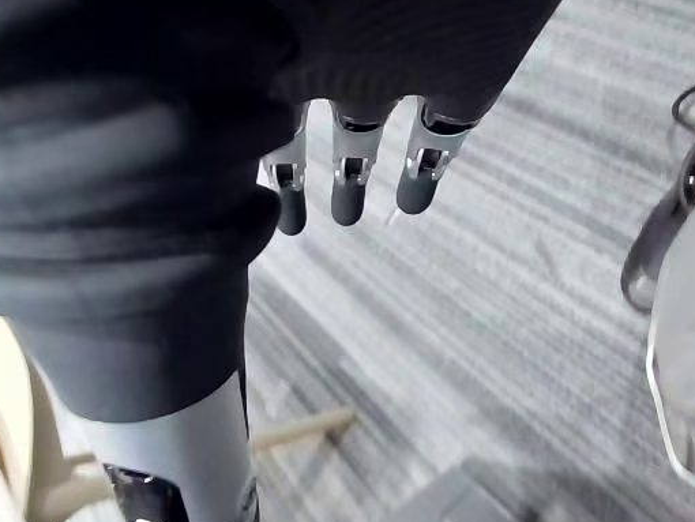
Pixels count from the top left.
In this image, the depth of pixel (503, 235) is roughly 513 millimetres.
The camera is separated from pixel (628, 171) by 441 millimetres.
The 3D distance between pixel (615, 282) and pixel (503, 235) comes to 123 millimetres.
Pixel (251, 406) has a depth from the camera of 782 millimetres.
Pixel (615, 282) appears at a camera distance of 447 millimetres.
The vector from pixel (628, 171) to pixel (547, 484) has a length of 351 millimetres.
